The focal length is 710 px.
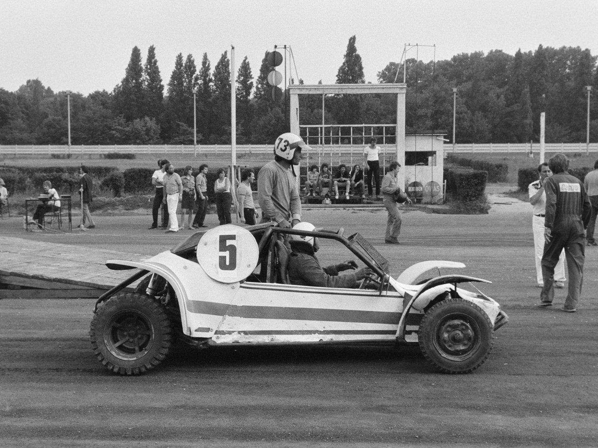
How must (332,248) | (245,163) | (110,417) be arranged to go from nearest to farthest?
(110,417) < (332,248) < (245,163)

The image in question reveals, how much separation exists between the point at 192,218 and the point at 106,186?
8748mm

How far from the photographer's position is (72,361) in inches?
262

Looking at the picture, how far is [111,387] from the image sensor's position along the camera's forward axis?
5.90 m

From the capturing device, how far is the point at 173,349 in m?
7.16

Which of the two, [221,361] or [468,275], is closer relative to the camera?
[221,361]

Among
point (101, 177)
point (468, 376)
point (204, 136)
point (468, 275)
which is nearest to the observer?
point (468, 376)

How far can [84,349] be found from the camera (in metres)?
7.09

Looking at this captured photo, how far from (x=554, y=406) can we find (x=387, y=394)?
127 cm

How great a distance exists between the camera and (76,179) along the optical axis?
1142 inches

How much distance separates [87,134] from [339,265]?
76549 mm

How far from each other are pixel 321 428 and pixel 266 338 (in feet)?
4.71

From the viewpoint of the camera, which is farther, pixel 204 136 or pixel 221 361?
pixel 204 136

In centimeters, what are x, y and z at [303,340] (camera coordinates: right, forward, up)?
(4, 627, -102)

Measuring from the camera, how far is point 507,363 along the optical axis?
6584 millimetres

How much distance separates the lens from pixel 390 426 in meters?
4.97

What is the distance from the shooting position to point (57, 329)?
7.94 m

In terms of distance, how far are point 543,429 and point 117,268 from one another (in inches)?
153

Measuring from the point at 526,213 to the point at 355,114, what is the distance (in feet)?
117

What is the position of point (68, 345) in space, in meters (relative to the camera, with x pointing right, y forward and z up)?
(-2.34, 7.23, -1.23)

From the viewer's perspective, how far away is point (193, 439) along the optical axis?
4764 millimetres

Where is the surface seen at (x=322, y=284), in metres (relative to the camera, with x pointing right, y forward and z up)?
(0.21, 6.44, -0.55)

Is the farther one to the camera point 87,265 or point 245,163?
point 245,163
